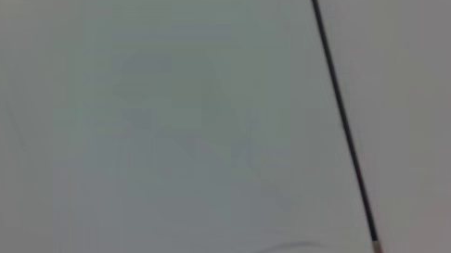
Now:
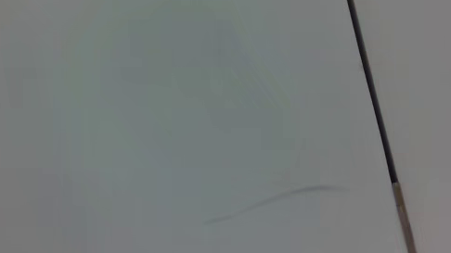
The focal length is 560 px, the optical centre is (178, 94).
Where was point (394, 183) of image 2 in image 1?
[375, 242]
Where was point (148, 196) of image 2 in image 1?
[134, 248]
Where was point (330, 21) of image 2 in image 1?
[316, 79]
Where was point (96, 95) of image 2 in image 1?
[84, 145]
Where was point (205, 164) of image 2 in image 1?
[191, 216]
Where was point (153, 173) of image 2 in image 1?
[139, 224]
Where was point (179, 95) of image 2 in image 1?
[167, 147]
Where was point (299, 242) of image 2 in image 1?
out of view
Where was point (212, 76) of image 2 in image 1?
[200, 129]
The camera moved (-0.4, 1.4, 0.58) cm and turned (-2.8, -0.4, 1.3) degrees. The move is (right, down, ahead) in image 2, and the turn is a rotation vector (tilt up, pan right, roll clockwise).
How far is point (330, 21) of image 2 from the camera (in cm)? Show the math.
Match in image 1: (316, 79)
Lens distortion: small
Without the rotation = (316, 79) rotated by (2.8, 0.4, -1.3) degrees = (320, 48)
Shift in y = 48 − 21 = 27 px
Pixels from centre = 48 − 94 = -46 px
Depth = (focal length × move down − pixels from centre × move ahead) ÷ shift = (560 × 1.4 − (-46) × 0.58) ÷ 27 = (784 − (-26.68)) ÷ 27 = 810.68 ÷ 27 = 30.0 cm
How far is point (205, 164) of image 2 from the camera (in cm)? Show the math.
Match in image 1: (191, 216)
Lens distortion: small
Without the rotation = (191, 216) rotated by (2.8, 0.4, -1.3) degrees = (197, 187)
Shift in y = 187 − 164 = 23 px
Pixels from centre = 187 − 94 = 93 px
Depth = (focal length × move down − pixels from centre × move ahead) ÷ shift = (560 × 1.4 − 93 × 0.58) ÷ 23 = (784 − 53.94) ÷ 23 = 730.06 ÷ 23 = 31.7 cm
